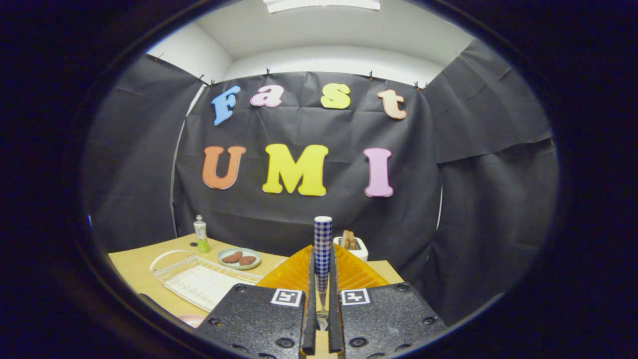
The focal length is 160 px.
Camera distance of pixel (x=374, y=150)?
85.8 centimetres

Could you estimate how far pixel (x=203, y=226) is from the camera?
54.0 centimetres

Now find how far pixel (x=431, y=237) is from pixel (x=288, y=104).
132.9 centimetres

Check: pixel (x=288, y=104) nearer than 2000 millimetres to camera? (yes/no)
yes

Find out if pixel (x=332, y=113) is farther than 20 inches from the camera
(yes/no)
yes

